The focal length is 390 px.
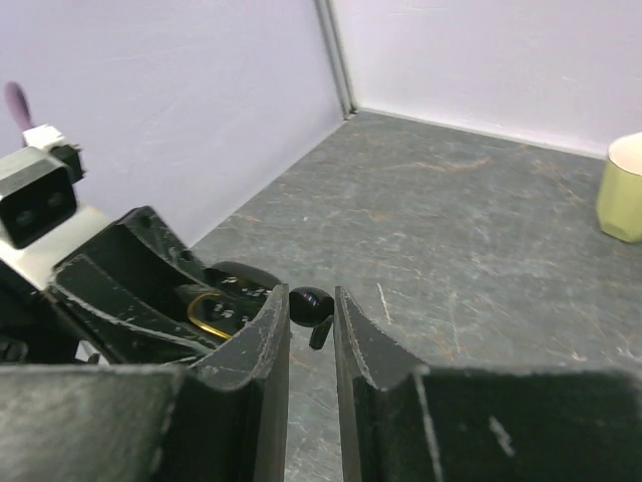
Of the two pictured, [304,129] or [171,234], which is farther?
[304,129]

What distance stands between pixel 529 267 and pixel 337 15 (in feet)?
2.09

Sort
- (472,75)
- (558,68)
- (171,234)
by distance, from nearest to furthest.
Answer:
(171,234) < (558,68) < (472,75)

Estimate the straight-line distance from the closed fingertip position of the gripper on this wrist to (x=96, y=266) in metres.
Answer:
0.14

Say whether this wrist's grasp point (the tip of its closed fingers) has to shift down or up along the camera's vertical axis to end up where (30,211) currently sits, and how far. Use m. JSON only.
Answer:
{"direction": "up", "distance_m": 0.037}

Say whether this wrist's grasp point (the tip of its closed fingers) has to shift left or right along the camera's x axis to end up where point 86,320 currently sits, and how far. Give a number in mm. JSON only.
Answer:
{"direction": "left", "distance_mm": 122}

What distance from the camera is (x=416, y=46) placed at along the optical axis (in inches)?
28.70

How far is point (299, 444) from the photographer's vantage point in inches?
2.88

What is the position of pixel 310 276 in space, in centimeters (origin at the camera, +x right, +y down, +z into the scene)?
(-1.3, 5.2, 59.1)

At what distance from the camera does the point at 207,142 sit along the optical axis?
0.76m

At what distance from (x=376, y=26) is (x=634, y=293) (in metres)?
0.63

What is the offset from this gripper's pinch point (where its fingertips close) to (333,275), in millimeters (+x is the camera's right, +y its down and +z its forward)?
(23, 29, 430)

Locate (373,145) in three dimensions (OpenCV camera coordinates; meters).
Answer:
(0.109, -0.194, 0.788)

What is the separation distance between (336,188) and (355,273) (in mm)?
212

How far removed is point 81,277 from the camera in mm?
211

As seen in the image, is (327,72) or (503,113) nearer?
(503,113)

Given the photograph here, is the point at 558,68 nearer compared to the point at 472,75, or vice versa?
the point at 558,68

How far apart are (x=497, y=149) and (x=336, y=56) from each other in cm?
41.5

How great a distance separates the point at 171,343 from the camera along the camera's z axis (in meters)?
0.21

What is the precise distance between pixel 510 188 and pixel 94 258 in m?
0.57

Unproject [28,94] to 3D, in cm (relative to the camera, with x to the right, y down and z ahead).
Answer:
(-40.7, -20.6, 54.4)

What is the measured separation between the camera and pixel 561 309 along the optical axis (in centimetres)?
44.7

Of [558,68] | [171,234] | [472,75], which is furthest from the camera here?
[472,75]

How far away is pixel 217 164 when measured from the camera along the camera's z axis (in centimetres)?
79.0

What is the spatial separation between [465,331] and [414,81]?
53.7cm

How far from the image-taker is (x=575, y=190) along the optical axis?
56.2 centimetres

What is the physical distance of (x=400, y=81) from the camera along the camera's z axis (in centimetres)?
81.1
